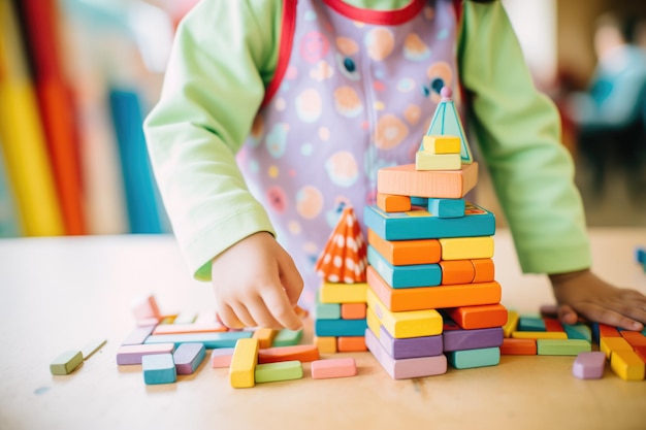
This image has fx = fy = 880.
Compare the real-world size of the pink block at [405, 363] and the teal block at [429, 224]. Which is larger?
Answer: The teal block comes out bigger.
Compared to 0.039 m, is the yellow block at [406, 320] wider? True or false?
Answer: true
Give an estimate of the overall length of the orange block at [432, 294]. No need to be exact.
Answer: 0.10 m, roughly.
